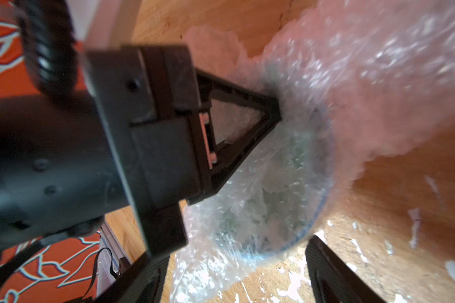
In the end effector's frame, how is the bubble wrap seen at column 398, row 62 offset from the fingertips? Shift 0.10 m right, 0.09 m up and 0.06 m forward.
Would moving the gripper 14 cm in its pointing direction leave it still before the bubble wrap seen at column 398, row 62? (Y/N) N.
